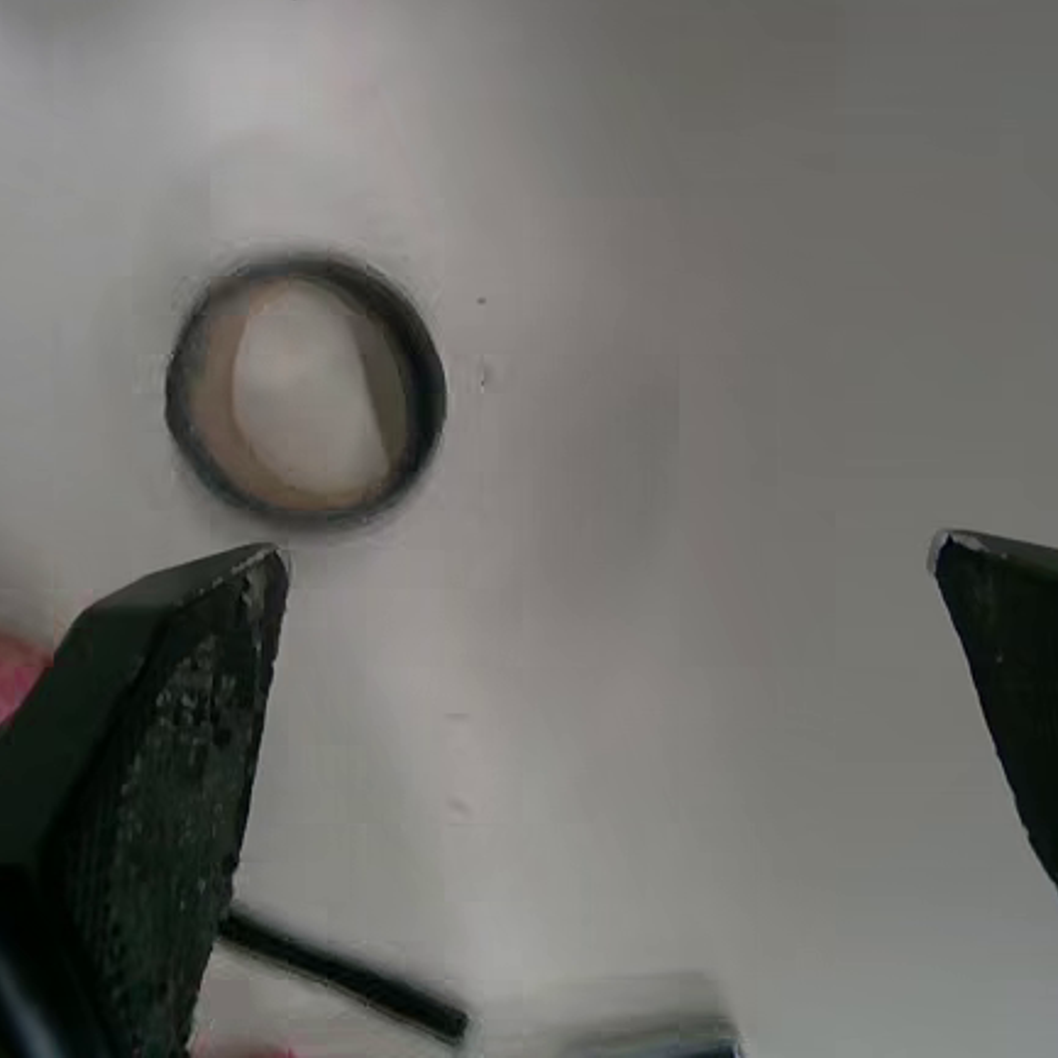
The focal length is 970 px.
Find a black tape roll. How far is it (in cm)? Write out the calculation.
Location: (199, 379)
Edge pixels: (167, 390), (445, 390)
Size in pixels = 445 - 167 = 278 px
Actual size ≈ 4.5 cm
Distance = focal length × actual size / size in pixels = 970 × 4.5 / 278 = 15.7 cm
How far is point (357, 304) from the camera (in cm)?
14.6
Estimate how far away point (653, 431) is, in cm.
14.5
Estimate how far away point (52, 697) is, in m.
0.066
